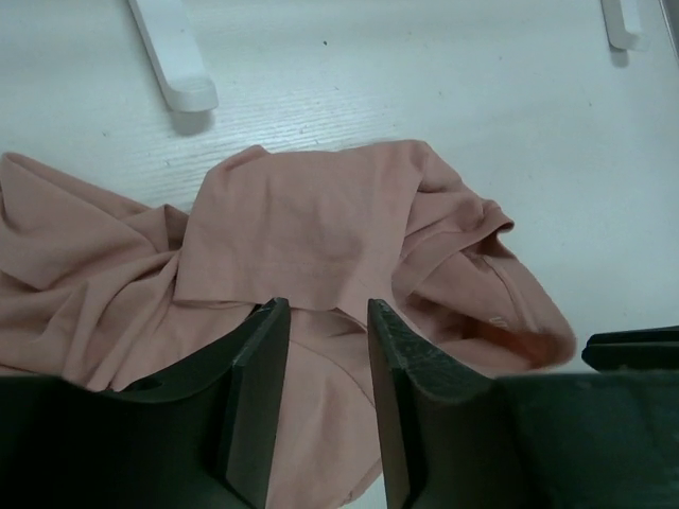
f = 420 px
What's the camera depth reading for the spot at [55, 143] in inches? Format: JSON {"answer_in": 10.2}
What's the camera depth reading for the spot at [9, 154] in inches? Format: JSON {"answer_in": 9.0}
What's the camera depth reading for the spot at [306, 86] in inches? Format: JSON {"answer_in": 12.8}
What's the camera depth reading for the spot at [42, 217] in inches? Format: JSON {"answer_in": 8.5}
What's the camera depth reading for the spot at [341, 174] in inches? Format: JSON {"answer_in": 10.7}
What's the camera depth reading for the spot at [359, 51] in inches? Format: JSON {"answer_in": 13.6}
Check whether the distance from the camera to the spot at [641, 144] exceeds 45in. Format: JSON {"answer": false}
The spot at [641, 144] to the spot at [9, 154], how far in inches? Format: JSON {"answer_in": 23.1}
